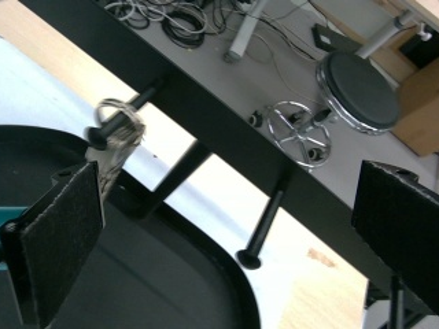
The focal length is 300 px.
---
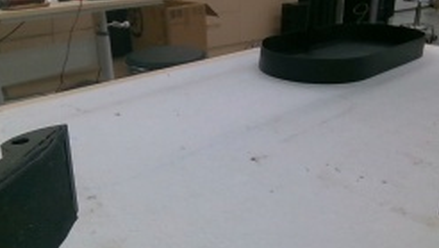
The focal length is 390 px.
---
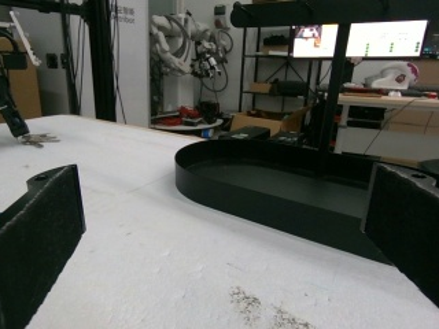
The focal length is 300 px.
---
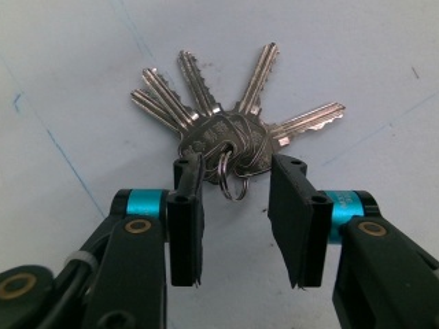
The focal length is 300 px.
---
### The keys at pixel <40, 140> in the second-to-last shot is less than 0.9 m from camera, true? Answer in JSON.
{"result": true}

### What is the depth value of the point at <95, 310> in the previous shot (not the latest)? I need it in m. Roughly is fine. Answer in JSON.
{"result_m": 0.16}

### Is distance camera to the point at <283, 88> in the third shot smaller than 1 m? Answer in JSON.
{"result": false}

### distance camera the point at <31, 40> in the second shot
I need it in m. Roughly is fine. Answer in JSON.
{"result_m": 1.82}

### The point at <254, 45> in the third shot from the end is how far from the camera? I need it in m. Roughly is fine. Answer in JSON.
{"result_m": 3.38}

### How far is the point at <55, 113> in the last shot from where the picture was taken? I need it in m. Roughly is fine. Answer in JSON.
{"result_m": 0.12}

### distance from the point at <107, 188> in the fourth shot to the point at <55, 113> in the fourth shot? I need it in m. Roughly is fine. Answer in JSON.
{"result_m": 0.04}

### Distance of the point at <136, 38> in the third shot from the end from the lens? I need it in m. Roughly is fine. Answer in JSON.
{"result_m": 2.53}

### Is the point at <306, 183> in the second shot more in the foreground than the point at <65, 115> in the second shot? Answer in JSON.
{"result": true}

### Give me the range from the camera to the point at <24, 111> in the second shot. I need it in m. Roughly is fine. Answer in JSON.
{"result_m": 0.38}

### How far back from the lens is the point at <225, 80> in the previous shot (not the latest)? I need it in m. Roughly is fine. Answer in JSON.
{"result_m": 3.40}

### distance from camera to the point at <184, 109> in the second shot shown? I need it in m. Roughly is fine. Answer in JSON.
{"result_m": 0.38}

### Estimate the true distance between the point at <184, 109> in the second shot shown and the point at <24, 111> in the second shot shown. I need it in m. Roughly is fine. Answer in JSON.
{"result_m": 0.16}

